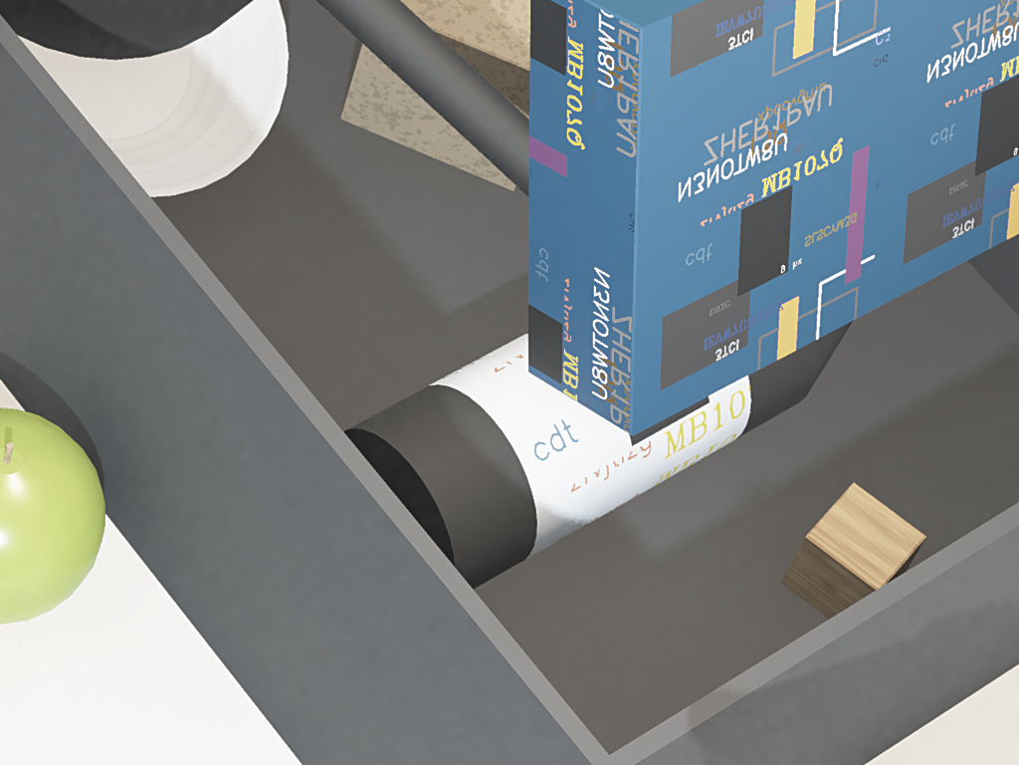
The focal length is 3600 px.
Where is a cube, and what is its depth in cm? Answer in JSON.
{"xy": [852, 553], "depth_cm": 139.7}
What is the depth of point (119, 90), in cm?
145.5
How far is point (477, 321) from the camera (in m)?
1.47
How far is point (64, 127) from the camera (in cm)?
126.6
